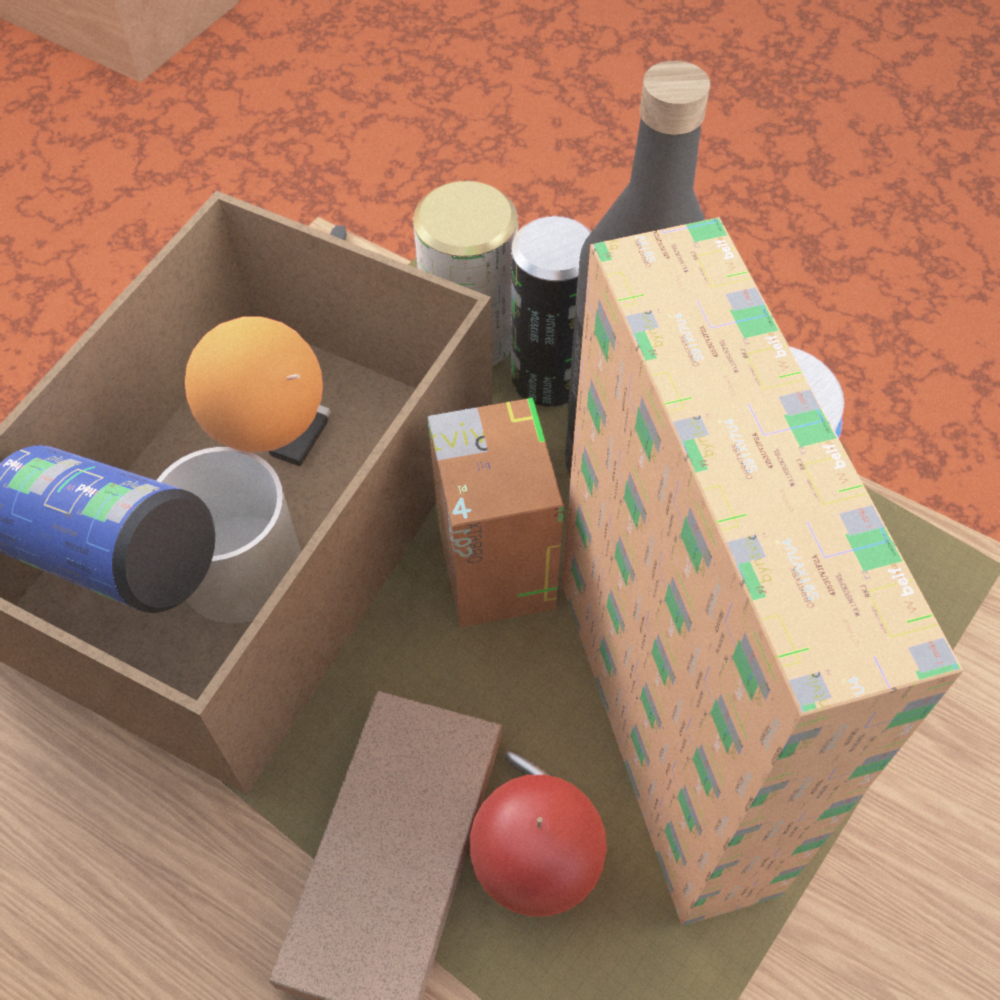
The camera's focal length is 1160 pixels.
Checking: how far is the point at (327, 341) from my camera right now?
Roughly 815 millimeters
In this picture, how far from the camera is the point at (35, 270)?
Roughly 2135 millimeters
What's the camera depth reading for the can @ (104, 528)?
Roughly 577 millimeters
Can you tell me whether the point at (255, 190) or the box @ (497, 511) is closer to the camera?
The box @ (497, 511)
